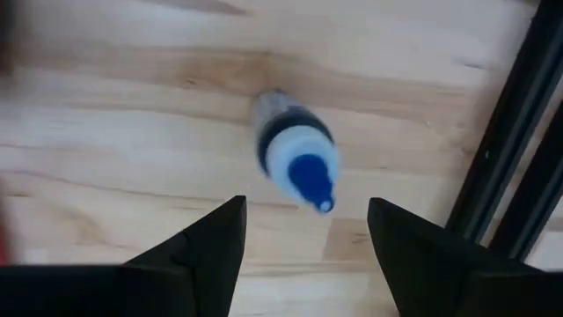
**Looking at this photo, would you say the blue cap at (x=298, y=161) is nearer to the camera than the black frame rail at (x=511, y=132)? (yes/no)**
yes

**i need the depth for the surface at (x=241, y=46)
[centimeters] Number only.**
18.3

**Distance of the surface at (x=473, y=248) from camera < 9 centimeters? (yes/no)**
yes

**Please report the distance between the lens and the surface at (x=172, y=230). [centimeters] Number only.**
22.5

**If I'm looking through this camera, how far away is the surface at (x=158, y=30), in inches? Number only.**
6.8

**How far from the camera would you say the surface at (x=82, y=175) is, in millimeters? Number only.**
199

